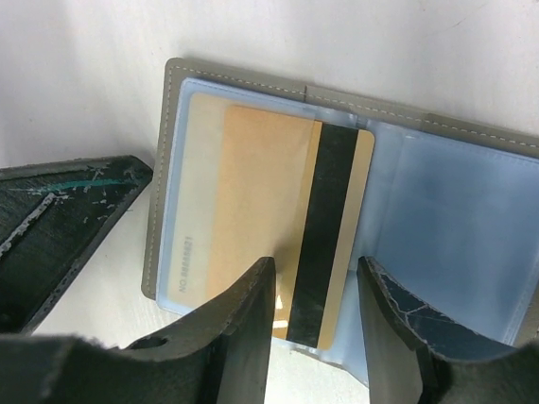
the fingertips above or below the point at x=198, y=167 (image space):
Below.
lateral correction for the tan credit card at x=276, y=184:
Left.
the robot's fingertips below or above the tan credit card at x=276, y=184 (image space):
Below.
